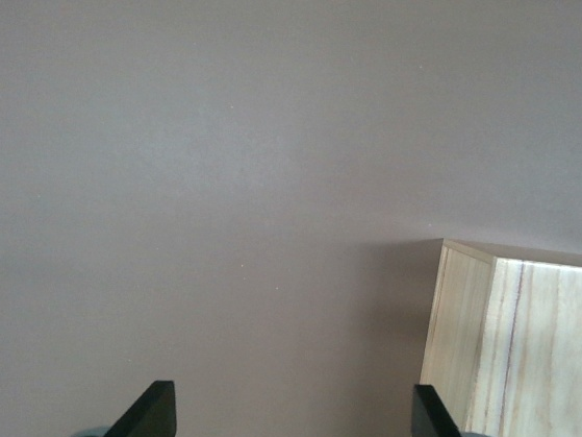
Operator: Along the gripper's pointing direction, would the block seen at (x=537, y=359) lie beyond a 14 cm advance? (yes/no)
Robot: yes
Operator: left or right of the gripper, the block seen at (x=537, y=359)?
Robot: right
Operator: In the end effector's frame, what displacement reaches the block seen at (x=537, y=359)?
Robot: right 24.3 cm, down 7.2 cm, forward 25.9 cm
